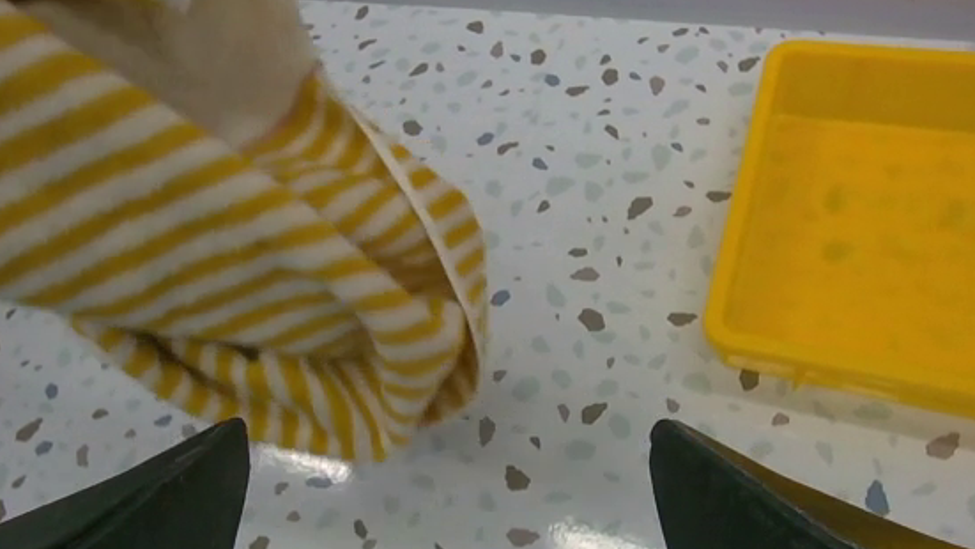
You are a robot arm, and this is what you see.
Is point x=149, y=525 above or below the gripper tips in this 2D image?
below
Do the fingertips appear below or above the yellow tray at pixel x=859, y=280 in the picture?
below
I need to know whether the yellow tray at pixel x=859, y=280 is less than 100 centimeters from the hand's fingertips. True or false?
true
